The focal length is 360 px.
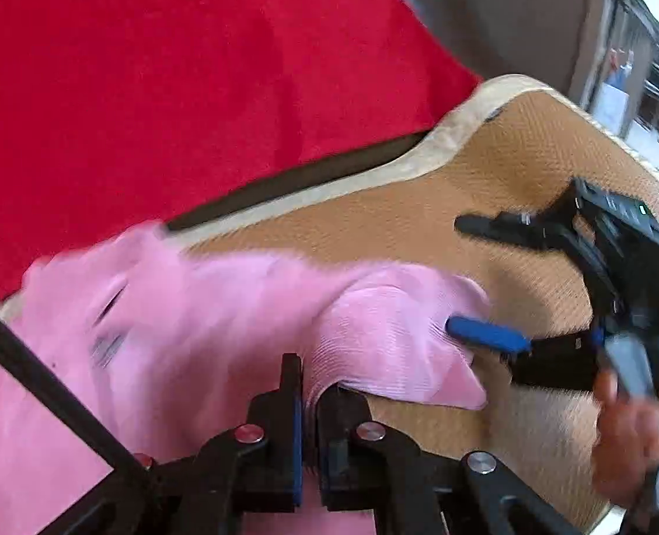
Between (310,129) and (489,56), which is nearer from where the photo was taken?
(310,129)

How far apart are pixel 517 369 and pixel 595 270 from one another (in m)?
0.088

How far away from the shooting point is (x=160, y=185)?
416 millimetres

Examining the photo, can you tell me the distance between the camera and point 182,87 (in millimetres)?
406

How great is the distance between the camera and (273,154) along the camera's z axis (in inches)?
18.94

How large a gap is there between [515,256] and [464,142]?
269mm

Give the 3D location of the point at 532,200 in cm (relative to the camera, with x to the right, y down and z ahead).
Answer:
(30.5, -9.9, 46.5)

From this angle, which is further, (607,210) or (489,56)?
(489,56)

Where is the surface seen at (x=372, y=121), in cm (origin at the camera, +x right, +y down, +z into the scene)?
(7.3, -23.7, 54.4)

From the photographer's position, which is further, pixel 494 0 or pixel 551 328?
pixel 494 0

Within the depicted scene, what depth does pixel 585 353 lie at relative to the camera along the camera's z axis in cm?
17.0

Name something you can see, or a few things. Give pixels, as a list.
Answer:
- pink ribbed garment (186, 335)
- woven straw mat (419, 230)
- red blanket (128, 61)

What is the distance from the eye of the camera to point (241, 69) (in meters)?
0.436

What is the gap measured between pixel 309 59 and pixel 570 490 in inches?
23.66

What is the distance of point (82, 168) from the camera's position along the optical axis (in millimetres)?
363

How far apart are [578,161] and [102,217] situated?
2.205 feet

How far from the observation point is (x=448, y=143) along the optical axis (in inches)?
22.05

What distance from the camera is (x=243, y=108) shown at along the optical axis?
1.470 feet
